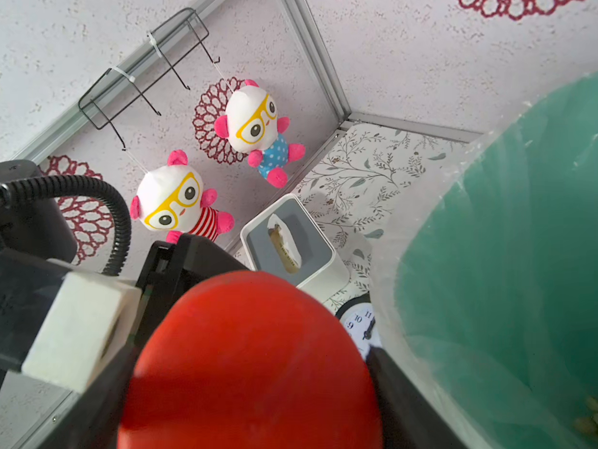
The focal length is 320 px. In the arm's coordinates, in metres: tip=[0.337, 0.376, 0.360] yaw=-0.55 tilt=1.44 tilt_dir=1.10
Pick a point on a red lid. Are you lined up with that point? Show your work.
Red lid: pixel (251, 399)
Where the gripper would land if lowered vertically: (254, 367)
Gap right in the picture: about 0.006 m
Gap up in the picture: about -0.014 m
Picture right, in the arm's axes = (cos(yaw), sin(yaw)) = (cos(-0.55), sin(-0.55)) = (0.853, -0.523)
Picture up, in the arm's axes = (-sin(yaw), cos(yaw)) = (0.523, 0.853)
Move = gap right * picture right + gap up * picture up = 0.006 * (0.853, -0.523) + (-0.014) * (0.523, 0.853) = (-0.002, -0.015) m
Target = tip + move = (0.337, 0.376) + (-0.002, -0.015) = (0.335, 0.361) m
Length of the move = sqrt((-0.002)^2 + (-0.015)^2) = 0.015 m
Lined up (within 0.02 m)? 0.015 < 0.02, so yes
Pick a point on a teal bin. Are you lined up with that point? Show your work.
Teal bin: pixel (545, 284)
Where the gripper would land if lowered vertically: (254, 367)
Gap right in the picture: about 0.132 m
Gap up in the picture: about 0.107 m
Picture right, in the arm's axes = (cos(yaw), sin(yaw)) = (cos(-0.55), sin(-0.55)) = (0.853, -0.523)
Picture up, in the arm's axes = (-sin(yaw), cos(yaw)) = (0.523, 0.853)
Move = gap right * picture right + gap up * picture up = 0.132 * (0.853, -0.523) + 0.107 * (0.523, 0.853) = (0.169, 0.022) m
Target = tip + move = (0.337, 0.376) + (0.169, 0.022) = (0.506, 0.398) m
Length of the move = sqrt(0.169^2 + 0.022^2) = 0.170 m
Lined up (within 0.02 m)? 0.170 >= 0.02, so no
